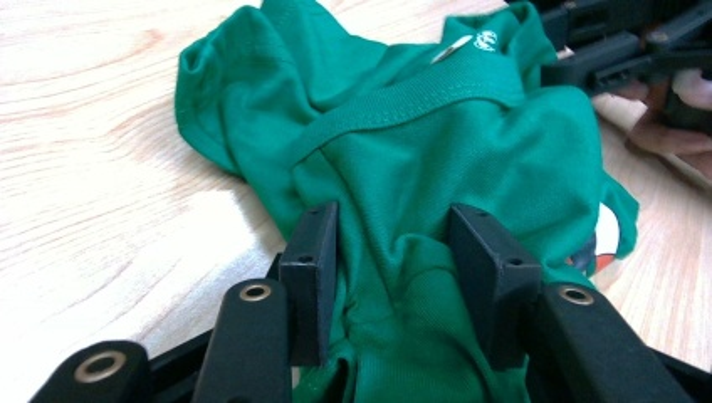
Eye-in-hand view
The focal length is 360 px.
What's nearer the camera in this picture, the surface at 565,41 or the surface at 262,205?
the surface at 262,205

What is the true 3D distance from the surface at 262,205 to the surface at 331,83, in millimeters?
approx. 71 millimeters

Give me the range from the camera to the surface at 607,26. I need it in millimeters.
approx. 199 millimeters

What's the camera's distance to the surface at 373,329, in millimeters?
approx. 89 millimeters

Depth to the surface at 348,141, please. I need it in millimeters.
approx. 99 millimeters

